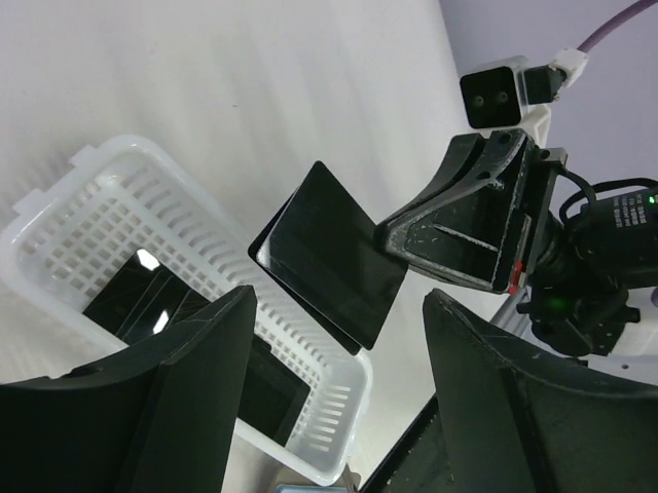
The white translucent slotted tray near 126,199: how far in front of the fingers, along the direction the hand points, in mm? 105
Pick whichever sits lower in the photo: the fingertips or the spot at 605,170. the fingertips
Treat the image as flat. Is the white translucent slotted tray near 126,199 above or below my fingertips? above
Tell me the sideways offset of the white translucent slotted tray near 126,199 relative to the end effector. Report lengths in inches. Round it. left: 5
